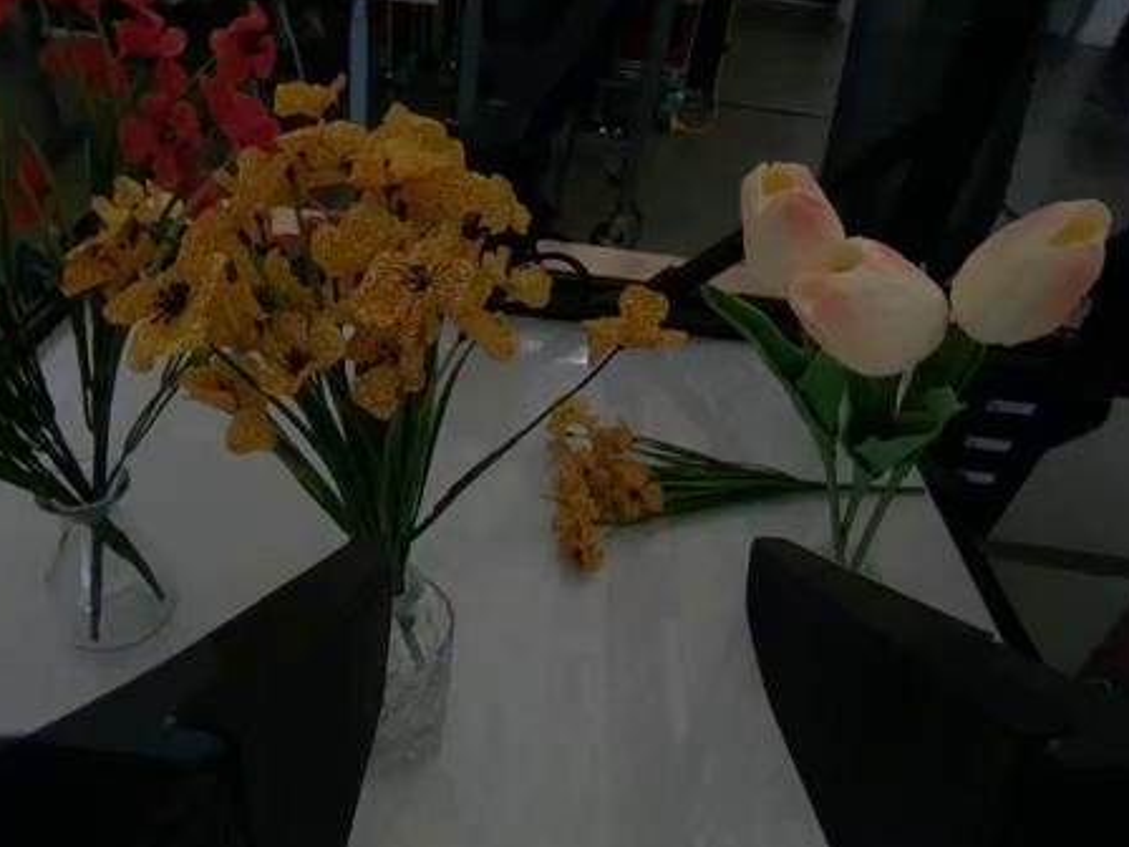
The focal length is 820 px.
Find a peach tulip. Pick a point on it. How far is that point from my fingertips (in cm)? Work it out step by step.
Where the fingertips would meet: pixel (580, 580), depth ≈ 11.0 cm
Peach tulip: pixel (1029, 276), depth ≈ 22.1 cm
Ahead = object depth - fingertip depth = 22.1 - 11.0 = 11.1 cm
Right of the fingertips ≈ 13.3 cm
Down from the fingertips ≈ -6.3 cm
Straight-line distance = √(ahead² + right² + down²) = √(11.1² + 13.3² + (-6.3)²) = 18.4 cm
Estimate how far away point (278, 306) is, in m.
0.241
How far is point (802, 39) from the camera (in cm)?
494.7
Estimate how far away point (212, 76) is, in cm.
34.6
